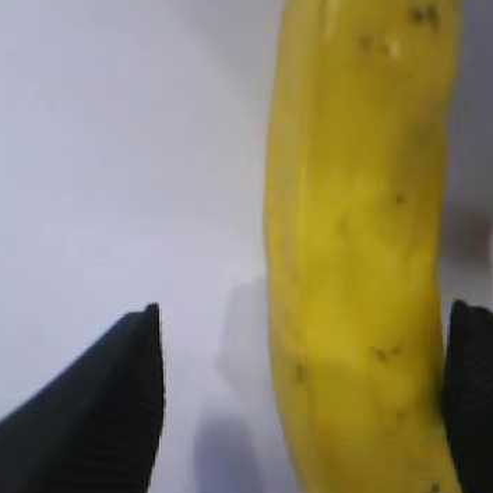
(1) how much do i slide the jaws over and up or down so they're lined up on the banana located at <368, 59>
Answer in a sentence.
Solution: For the TCP to aim directly at the banana located at <368, 59>, the required in-plane correction is 1.2 cm right and 4.7 cm up.
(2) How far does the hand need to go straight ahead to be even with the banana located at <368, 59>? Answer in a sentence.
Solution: In the gripper's forward direction, the gap from the tips to the banana located at <368, 59> measures 2.2 cm.
